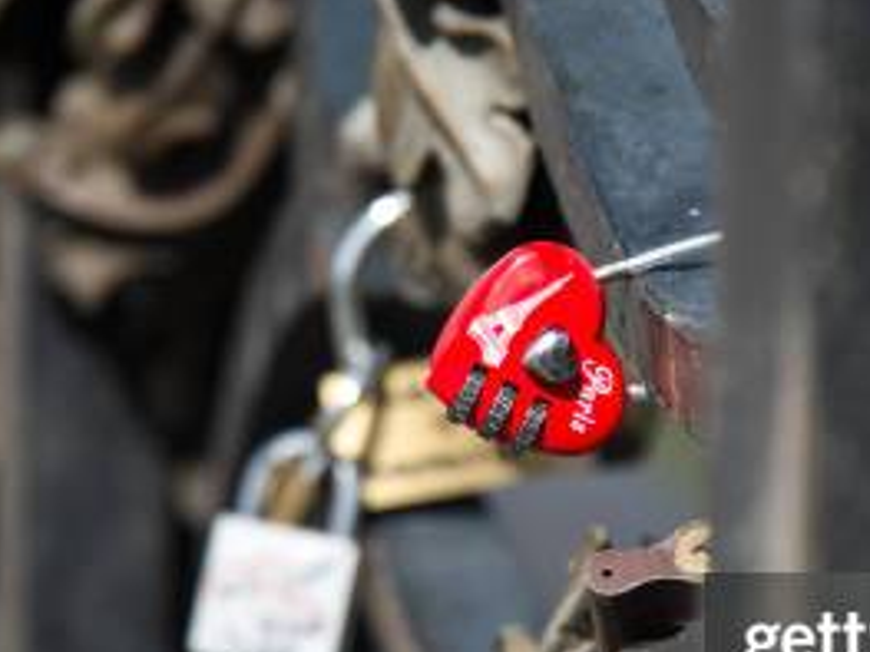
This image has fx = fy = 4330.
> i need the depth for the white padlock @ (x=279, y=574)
105.7 cm from the camera.
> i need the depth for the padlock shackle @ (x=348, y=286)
103.2 cm from the camera.
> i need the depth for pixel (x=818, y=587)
73.3 cm from the camera.
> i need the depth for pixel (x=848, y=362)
72.4 cm from the camera.
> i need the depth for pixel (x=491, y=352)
87.3 cm from the camera.
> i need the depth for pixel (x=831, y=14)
71.9 cm from the camera.
